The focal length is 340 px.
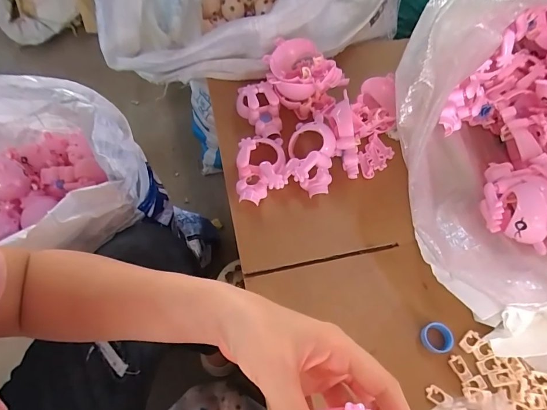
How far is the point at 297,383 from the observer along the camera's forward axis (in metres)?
0.20

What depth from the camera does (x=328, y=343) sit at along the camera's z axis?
218mm

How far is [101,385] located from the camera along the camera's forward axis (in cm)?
32.7

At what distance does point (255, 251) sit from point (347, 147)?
6.42 inches

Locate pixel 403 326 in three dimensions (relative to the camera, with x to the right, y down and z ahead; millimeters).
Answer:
(129, 120, 340)

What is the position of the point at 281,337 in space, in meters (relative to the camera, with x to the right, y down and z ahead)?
(0.005, 0.083, 0.215)

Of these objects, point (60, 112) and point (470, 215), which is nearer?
point (470, 215)

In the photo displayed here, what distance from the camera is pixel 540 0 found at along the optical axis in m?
0.30

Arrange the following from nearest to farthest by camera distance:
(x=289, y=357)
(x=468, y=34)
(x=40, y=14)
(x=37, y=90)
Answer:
(x=289, y=357)
(x=468, y=34)
(x=37, y=90)
(x=40, y=14)

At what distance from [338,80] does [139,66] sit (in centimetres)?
29.6

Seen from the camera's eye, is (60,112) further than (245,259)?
Yes

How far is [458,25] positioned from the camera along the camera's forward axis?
35.4cm

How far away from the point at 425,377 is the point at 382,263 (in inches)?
4.44

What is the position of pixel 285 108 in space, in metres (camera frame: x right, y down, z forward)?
(0.017, -0.138, 0.488)

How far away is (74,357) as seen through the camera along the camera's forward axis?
1.060ft

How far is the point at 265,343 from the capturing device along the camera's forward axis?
0.21m

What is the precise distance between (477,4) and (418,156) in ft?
0.49

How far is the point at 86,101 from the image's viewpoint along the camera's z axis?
44.2 cm

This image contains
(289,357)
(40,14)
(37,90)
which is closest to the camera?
(289,357)

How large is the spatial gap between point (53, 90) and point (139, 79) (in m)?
0.69

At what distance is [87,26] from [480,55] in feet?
4.58

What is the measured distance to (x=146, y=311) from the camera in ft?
0.87
